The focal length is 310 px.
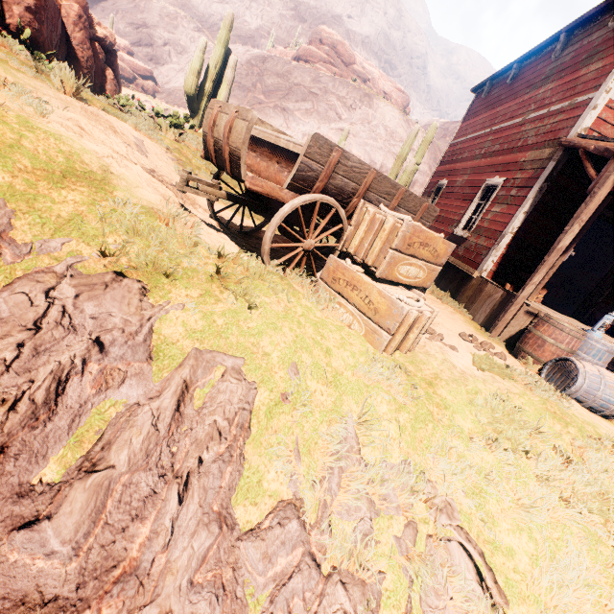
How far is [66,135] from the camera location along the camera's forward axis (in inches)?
102

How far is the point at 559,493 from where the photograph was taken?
255 centimetres

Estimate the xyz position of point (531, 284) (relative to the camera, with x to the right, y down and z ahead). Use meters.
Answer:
(4.05, -0.41, 5.55)

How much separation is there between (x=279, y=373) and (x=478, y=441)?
1.74 m

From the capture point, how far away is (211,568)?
4.62 ft

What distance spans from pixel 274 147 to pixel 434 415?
339 cm

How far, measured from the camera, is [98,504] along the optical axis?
1350mm

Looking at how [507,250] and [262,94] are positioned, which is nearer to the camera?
[507,250]

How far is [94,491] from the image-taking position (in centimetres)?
136

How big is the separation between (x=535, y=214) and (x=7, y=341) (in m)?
8.74

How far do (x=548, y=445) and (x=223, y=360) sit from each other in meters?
2.93

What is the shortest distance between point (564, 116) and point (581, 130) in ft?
2.92

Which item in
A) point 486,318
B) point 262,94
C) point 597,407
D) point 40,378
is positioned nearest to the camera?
point 40,378

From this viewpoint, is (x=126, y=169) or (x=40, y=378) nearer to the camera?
(x=40, y=378)

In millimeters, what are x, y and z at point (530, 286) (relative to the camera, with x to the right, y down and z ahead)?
(4044, -374, 5566)

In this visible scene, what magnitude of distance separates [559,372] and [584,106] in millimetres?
5688

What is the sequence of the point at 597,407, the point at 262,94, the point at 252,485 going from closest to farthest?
the point at 252,485 < the point at 597,407 < the point at 262,94

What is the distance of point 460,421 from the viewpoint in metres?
2.63

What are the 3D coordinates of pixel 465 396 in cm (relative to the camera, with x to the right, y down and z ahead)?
(151, 85, 291)

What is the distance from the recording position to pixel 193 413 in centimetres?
164

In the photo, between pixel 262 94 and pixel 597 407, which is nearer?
pixel 597 407

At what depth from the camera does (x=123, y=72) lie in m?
33.1

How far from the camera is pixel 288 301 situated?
2.49 m
